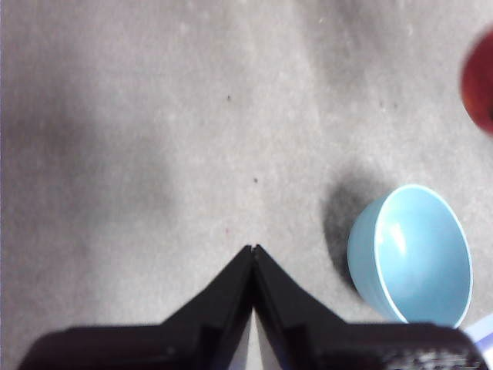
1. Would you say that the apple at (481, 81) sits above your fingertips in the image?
Yes.
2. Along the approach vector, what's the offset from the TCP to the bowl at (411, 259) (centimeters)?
Approximately 17.9 cm.
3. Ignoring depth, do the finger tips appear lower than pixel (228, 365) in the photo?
No.
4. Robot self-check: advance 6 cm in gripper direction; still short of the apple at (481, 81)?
Yes
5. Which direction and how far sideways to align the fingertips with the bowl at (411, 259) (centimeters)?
From here, 15.4 cm to the right.
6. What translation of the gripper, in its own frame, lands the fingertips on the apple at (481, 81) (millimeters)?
Move the gripper 144 mm to the right, 56 mm up and 116 mm forward.
